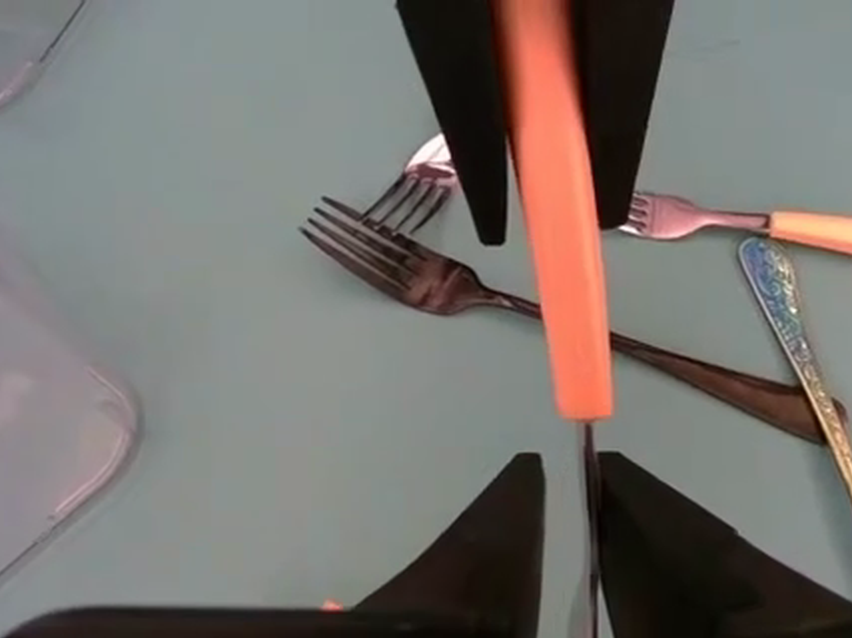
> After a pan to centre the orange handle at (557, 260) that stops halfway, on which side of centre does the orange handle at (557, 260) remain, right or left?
right
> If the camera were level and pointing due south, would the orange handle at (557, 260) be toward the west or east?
west
